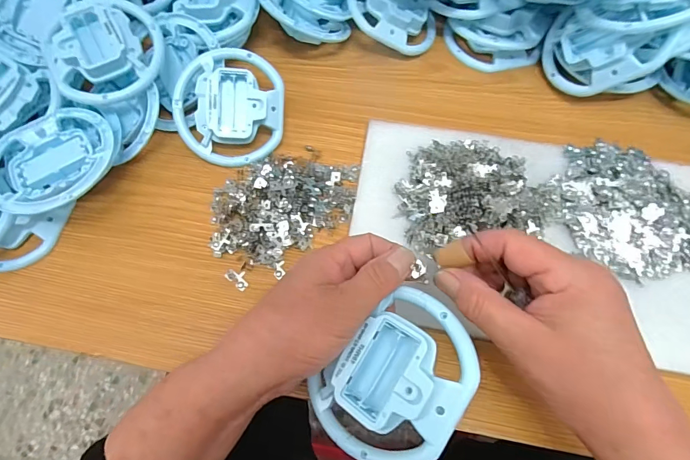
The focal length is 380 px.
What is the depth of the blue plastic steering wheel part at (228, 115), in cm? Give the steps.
Edges: (227, 47), (227, 167)
True span ≈ 10.8 cm
Apparent span = 167 - 47 = 120 px
Depth = focal length · true span / apparent span = 380 · 10.8 / 120 = 34.2 cm
